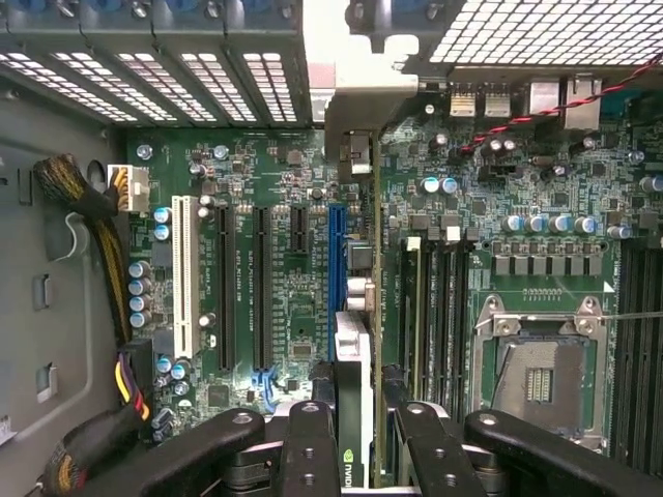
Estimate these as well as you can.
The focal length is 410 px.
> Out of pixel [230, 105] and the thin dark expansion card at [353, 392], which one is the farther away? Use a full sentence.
Out of pixel [230, 105] and the thin dark expansion card at [353, 392], the one further from the camera is pixel [230, 105].
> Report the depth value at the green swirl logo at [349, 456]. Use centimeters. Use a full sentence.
The green swirl logo at [349, 456] lies at roughly 12.7 cm from the camera.
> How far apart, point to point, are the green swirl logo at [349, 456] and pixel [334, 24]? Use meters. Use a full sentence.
The distance separating the green swirl logo at [349, 456] and pixel [334, 24] is roughly 0.130 m.
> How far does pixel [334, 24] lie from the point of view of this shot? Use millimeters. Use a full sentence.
From the viewpoint of this photo, pixel [334, 24] is 118 mm away.
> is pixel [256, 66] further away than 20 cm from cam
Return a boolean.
false
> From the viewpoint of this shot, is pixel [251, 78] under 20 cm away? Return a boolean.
true
